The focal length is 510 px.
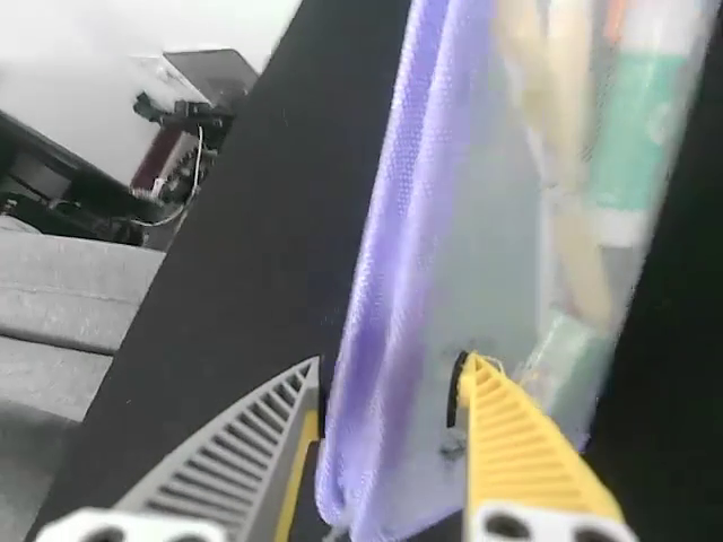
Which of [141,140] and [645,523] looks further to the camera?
[141,140]

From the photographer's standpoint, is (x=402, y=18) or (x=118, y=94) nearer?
(x=402, y=18)

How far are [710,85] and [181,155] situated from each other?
170.0cm

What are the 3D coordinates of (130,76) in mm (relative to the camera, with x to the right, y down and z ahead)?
(-666, -582, 1573)

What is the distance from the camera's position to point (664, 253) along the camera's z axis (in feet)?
0.752

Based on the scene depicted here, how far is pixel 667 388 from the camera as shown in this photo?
0.694 feet

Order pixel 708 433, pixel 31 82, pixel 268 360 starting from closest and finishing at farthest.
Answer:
pixel 708 433, pixel 268 360, pixel 31 82

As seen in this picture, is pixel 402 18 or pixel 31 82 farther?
pixel 31 82

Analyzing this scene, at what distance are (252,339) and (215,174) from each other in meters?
0.153

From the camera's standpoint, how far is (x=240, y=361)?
0.334 metres

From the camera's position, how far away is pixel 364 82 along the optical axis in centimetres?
36.4

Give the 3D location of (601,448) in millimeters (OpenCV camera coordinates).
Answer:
(106, 76, 216)

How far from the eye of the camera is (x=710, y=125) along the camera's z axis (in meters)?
0.238

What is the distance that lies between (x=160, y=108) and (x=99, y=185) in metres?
0.317

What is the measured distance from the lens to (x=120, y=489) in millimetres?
349

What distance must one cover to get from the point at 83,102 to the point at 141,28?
0.956ft

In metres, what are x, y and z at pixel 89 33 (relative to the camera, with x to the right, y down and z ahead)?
(-0.730, -0.658, 1.449)

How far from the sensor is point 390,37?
1.201 feet

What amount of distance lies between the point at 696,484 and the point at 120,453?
34.0cm

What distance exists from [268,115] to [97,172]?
149.4 centimetres

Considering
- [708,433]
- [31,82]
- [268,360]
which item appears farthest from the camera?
[31,82]

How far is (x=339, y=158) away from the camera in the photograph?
0.351 m

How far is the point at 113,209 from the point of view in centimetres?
163.1
